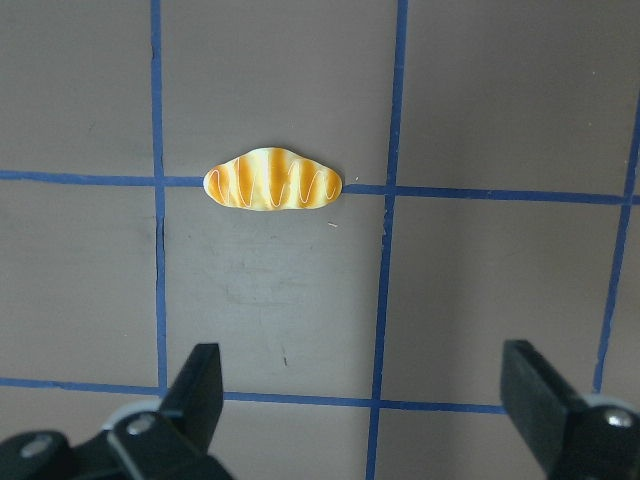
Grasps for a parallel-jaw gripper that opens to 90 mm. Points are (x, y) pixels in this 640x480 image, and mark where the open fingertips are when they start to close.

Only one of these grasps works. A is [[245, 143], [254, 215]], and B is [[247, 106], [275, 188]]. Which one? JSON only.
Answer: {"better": "A", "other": "finger_hits_object"}

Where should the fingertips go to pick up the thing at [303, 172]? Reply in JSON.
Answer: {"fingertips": [[273, 137], [275, 217]]}

